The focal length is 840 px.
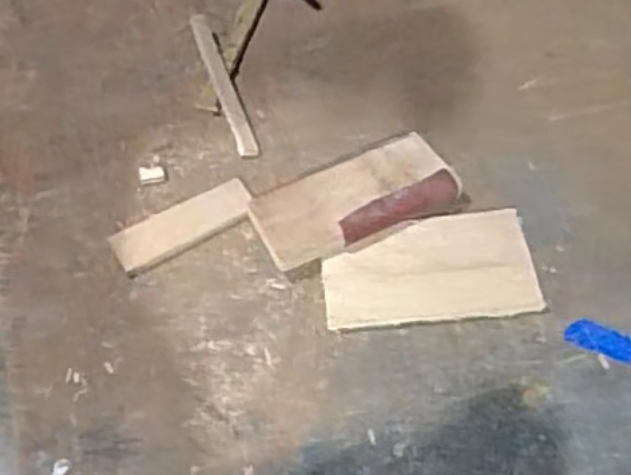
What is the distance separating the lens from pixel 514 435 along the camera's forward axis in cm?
54.9

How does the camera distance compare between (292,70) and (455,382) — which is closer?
(455,382)

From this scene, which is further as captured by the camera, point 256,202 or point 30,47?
point 30,47

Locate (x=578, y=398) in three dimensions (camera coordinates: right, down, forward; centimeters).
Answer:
(17.4, 10.7, 56.0)

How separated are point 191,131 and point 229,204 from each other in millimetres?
86

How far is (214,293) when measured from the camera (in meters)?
0.618

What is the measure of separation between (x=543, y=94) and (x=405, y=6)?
15.7 centimetres

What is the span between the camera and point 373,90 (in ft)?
2.377

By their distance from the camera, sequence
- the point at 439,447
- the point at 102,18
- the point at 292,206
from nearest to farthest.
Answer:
the point at 439,447
the point at 292,206
the point at 102,18

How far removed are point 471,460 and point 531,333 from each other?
4.02 inches

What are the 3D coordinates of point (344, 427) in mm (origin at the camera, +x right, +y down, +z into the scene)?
(19, 127, 558)

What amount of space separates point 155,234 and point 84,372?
118 mm

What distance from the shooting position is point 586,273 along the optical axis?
60.9 centimetres

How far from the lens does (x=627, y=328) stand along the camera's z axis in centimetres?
58.3

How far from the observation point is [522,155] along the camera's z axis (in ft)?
2.189

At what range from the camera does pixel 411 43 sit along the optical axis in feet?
2.438

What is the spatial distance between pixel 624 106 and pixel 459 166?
158 mm

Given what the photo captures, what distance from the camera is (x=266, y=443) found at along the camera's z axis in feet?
1.820

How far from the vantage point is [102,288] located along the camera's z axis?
62.0 cm

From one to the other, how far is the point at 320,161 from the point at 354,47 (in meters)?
0.138

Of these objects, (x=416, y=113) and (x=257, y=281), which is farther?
(x=416, y=113)

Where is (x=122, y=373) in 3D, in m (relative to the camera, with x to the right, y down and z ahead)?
(-0.136, 0.096, 0.585)

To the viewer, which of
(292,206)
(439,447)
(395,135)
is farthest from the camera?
(395,135)
